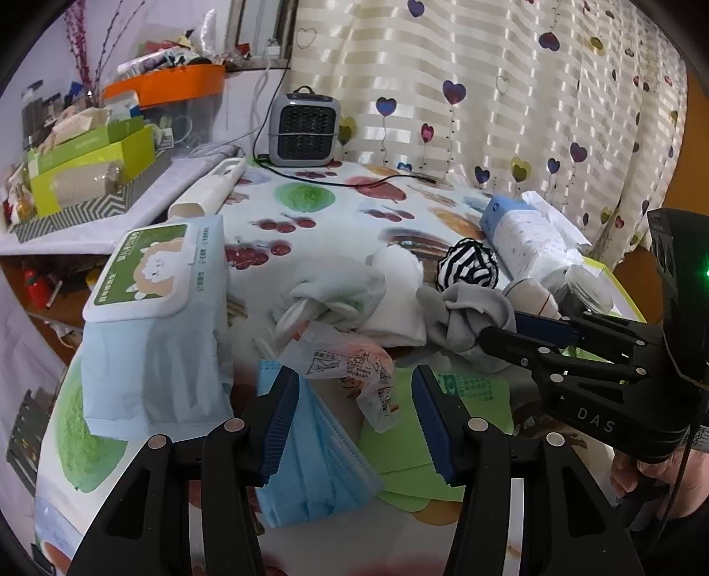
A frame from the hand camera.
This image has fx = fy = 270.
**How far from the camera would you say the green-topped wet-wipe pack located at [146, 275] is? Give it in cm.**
11.2

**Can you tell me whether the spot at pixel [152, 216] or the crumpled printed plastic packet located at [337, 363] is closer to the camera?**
crumpled printed plastic packet located at [337, 363]

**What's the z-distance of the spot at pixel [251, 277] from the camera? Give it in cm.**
21.8

